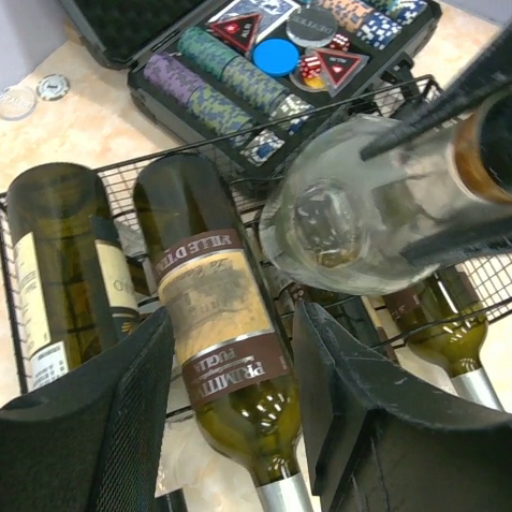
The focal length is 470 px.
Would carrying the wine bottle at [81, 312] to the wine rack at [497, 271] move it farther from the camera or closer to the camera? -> Farther.
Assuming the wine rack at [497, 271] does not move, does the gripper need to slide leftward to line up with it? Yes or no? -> No.
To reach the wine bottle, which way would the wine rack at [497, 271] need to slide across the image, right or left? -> Left.
